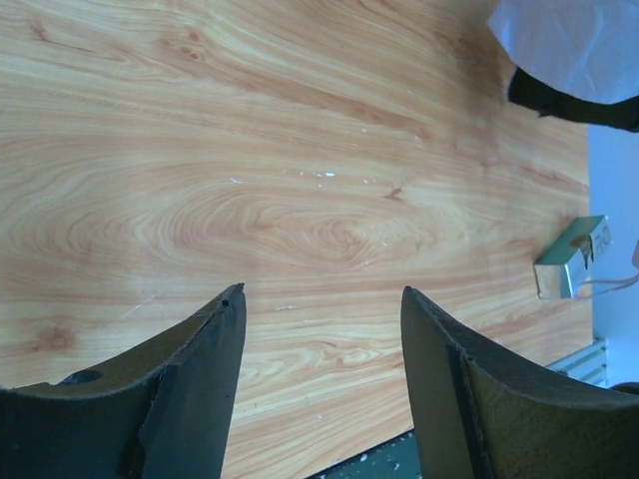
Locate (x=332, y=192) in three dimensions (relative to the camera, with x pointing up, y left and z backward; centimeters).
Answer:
(3.5, -1.0, -31.7)

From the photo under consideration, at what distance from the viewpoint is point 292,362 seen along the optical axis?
0.288m

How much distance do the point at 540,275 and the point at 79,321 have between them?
0.527 metres

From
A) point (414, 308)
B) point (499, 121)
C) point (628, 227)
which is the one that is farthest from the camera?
point (628, 227)

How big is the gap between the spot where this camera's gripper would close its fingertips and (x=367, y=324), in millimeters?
199

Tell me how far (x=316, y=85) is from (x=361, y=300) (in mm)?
164

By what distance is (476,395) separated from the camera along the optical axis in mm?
75

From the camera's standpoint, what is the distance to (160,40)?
23.5 cm

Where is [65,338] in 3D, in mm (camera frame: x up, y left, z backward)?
(-46, 119, -202)

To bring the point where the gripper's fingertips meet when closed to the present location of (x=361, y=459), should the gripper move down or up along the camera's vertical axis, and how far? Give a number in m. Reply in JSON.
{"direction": "down", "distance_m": 0.150}

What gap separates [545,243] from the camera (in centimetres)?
57.5

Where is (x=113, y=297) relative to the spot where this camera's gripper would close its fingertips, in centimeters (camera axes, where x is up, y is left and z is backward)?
(-1.0, 10.4, -6.7)

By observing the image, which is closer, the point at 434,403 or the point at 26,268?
the point at 434,403

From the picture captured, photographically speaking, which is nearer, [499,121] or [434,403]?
[434,403]

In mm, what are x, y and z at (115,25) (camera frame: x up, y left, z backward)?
(109, 104, -220)

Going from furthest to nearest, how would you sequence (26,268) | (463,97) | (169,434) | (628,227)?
1. (628,227)
2. (463,97)
3. (26,268)
4. (169,434)

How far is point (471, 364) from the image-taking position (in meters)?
0.082

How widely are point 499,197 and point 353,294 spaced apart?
0.258 m

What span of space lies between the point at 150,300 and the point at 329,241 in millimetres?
133

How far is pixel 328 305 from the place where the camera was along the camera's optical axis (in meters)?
0.312

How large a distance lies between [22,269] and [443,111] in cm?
36.6

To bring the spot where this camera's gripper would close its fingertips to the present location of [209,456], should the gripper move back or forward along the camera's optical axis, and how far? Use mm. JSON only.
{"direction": "back", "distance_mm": 49}

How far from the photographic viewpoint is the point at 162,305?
9.13 inches

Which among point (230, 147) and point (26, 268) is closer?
point (26, 268)

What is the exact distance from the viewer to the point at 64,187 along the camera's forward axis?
203mm

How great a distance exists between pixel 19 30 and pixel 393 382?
1.087ft

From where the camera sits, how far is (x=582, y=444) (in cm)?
4.8
